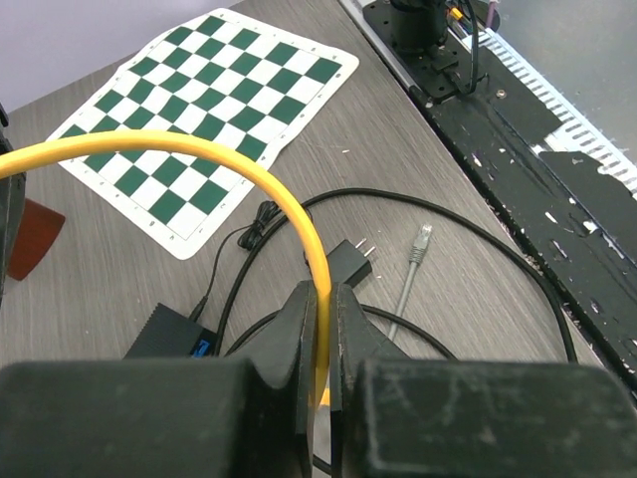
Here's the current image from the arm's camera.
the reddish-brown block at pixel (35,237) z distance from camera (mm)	519
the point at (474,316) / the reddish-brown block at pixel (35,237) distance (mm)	503
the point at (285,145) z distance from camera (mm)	519
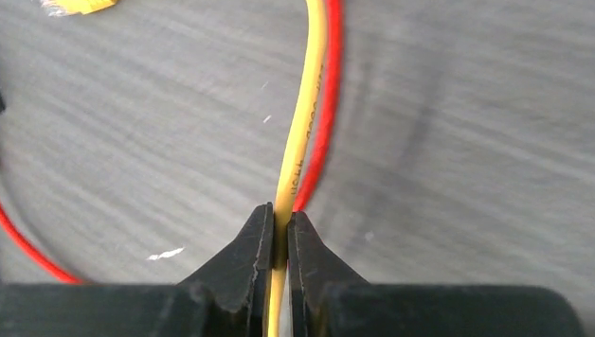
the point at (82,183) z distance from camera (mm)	240
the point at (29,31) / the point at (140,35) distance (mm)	89
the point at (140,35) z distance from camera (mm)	214
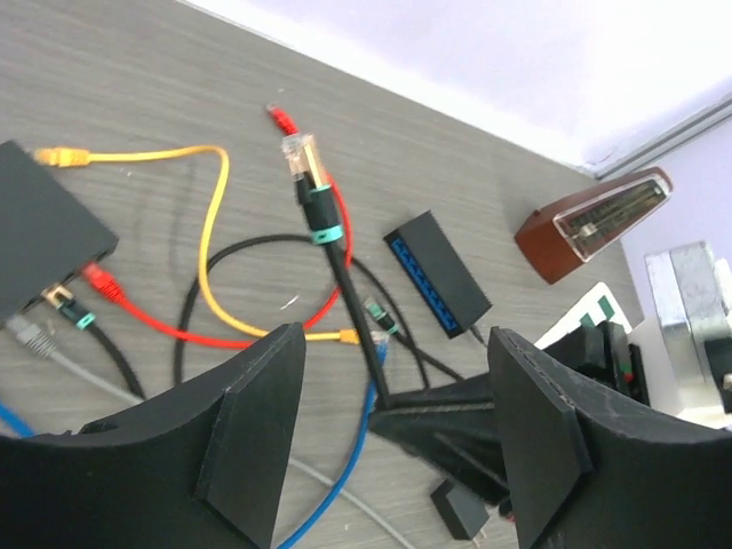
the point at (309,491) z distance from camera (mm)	414
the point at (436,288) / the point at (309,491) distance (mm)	247
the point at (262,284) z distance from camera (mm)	466
